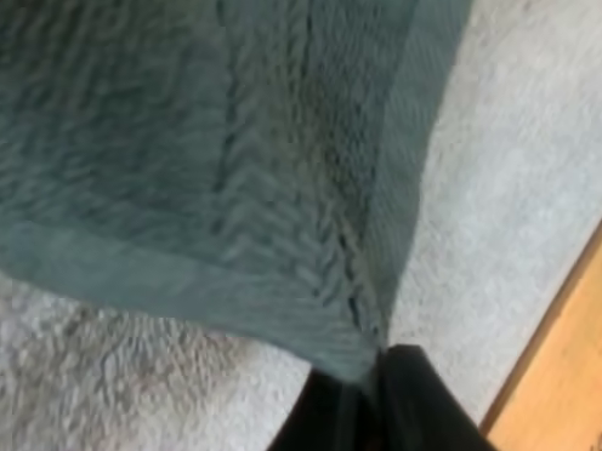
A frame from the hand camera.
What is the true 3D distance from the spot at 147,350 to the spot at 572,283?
16.4 cm.
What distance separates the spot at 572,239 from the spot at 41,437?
17.9 cm.
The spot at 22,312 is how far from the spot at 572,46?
18.5 cm.
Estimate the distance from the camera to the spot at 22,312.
13.4 cm.
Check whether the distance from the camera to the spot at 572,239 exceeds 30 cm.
No.
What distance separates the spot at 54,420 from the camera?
14.0 cm.
